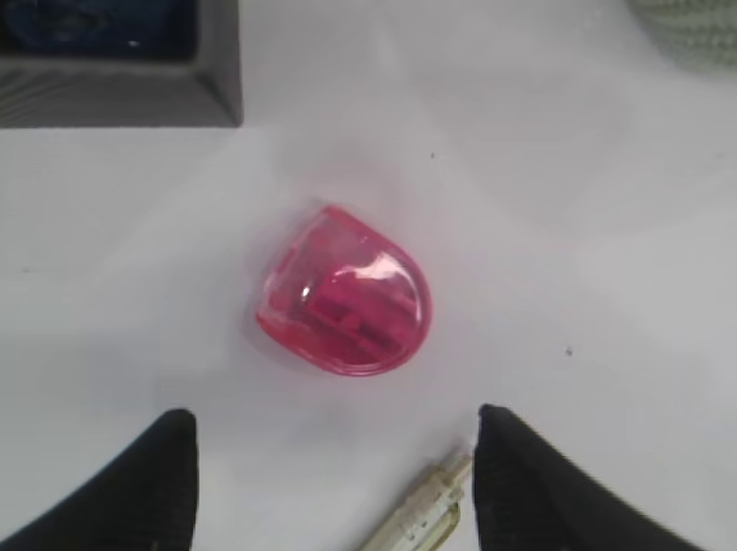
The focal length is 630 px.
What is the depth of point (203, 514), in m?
0.178
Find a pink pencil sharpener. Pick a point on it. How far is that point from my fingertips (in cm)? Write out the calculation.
Where the fingertips would meet: pixel (338, 454), depth ≈ 12.0 cm
Pink pencil sharpener: pixel (345, 293), depth ≈ 15.3 cm
Ahead = object depth - fingertip depth = 15.3 - 12.0 = 3.3 cm
Right of the fingertips ≈ 0.2 cm
Down from the fingertips ≈ -3.0 cm
Distance = √(ahead² + right² + down²) = √(3.3² + 0.2² + (-3.0)²) = 4.5 cm
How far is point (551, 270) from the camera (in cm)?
17.6
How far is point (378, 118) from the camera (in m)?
0.163
